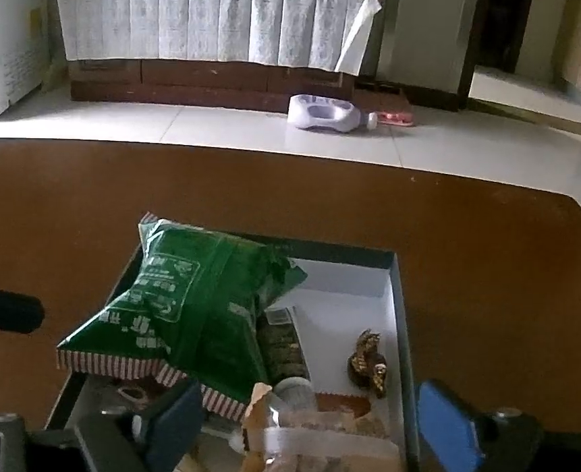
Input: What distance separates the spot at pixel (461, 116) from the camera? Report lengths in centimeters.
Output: 212.0
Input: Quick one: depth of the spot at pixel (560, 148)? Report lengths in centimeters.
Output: 200.3
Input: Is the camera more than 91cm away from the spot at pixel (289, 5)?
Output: yep
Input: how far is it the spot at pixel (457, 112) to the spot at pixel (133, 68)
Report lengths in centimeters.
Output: 141.3
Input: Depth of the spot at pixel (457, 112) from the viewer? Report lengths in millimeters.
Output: 2161
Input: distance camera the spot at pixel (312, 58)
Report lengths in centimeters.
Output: 174.8
